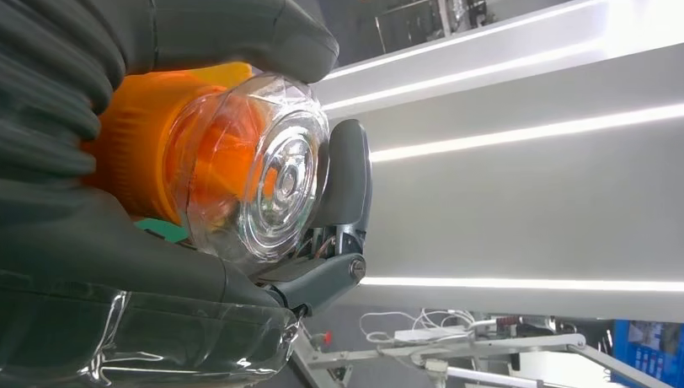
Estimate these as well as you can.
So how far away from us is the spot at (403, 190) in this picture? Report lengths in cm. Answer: About 131.3 centimeters
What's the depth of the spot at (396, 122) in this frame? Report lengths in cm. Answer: About 122.4 centimeters
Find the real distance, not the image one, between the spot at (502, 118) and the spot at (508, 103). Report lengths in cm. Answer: About 4.7 centimeters
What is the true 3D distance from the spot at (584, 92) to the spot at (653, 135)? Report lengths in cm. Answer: About 20.9 centimeters
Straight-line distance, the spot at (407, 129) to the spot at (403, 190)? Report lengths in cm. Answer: About 22.3 centimeters
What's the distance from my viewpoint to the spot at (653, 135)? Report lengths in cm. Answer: About 97.3 centimeters
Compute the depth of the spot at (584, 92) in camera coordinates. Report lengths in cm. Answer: About 100.3 centimeters
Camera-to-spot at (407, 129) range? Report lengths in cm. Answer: About 121.9 centimeters
